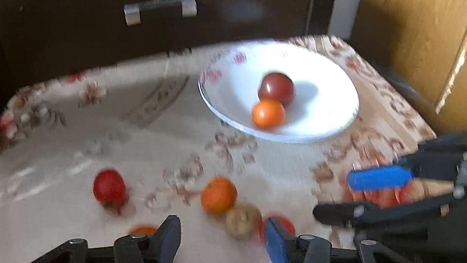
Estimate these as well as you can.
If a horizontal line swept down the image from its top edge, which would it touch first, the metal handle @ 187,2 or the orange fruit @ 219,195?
the metal handle
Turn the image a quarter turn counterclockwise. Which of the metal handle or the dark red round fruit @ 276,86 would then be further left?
the metal handle
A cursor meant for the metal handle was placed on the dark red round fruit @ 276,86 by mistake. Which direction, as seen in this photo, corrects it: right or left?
left
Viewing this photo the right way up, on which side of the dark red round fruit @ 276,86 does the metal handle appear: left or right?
left
